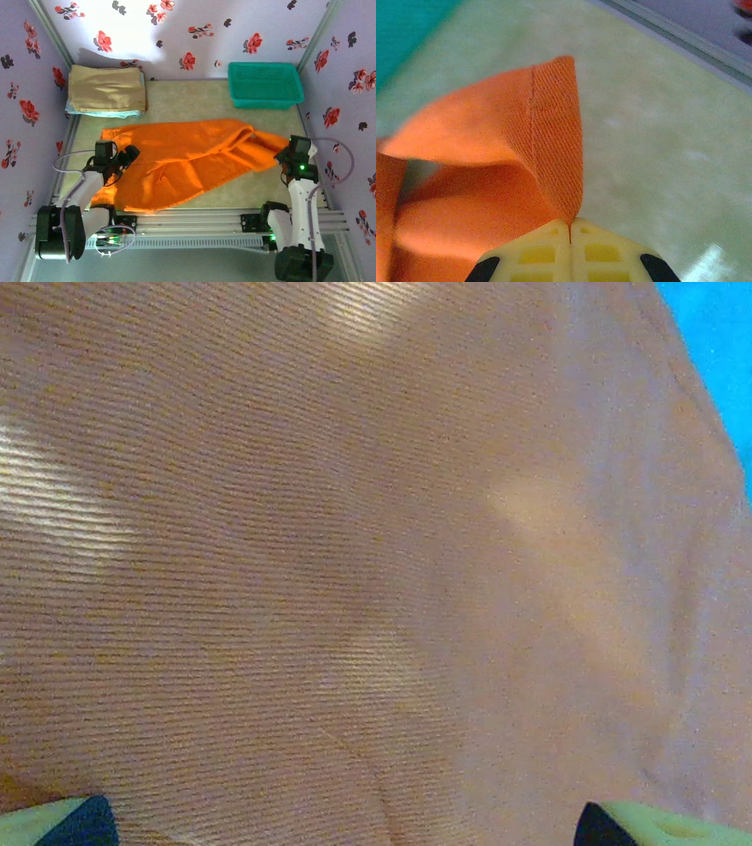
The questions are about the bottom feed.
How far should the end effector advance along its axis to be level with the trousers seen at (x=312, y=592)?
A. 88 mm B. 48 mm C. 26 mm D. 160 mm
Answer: B.
